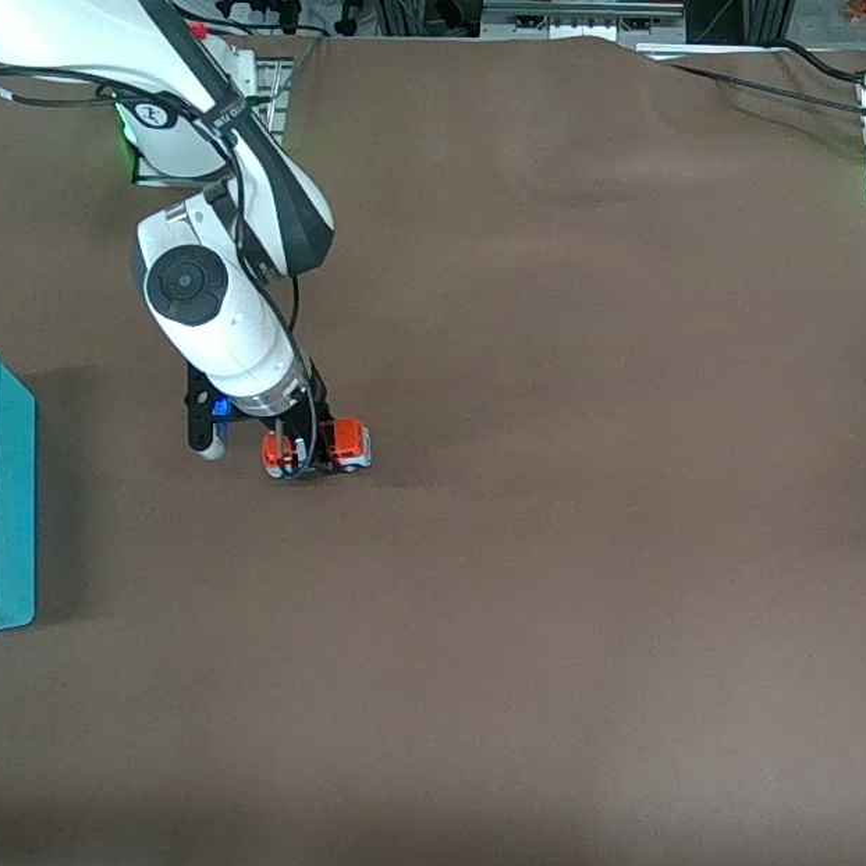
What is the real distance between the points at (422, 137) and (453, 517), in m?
0.56
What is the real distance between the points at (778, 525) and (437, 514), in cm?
41.3
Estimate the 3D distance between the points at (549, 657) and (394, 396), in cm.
38.5
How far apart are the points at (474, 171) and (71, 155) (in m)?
0.56
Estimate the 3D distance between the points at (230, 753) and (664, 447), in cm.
61.8
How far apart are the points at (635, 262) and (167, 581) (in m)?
0.71
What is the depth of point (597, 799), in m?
0.99
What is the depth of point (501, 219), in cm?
122.0
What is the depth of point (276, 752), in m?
1.01
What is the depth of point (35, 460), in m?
1.12
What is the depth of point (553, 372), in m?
1.16
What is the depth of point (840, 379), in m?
1.16
